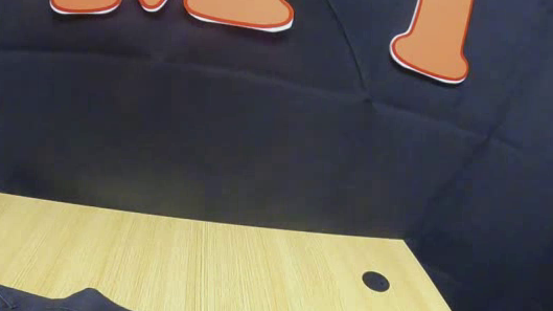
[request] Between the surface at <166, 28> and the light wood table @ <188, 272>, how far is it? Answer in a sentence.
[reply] The 3D distance between the light wood table @ <188, 272> and the surface at <166, 28> comes to 42.2 cm.
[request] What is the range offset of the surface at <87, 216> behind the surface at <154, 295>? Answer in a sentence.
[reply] The depth of the surface at <87, 216> exceeds that of the surface at <154, 295> by 14.1 cm.
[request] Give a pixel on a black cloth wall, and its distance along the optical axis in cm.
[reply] <198, 114>, 51.6 cm
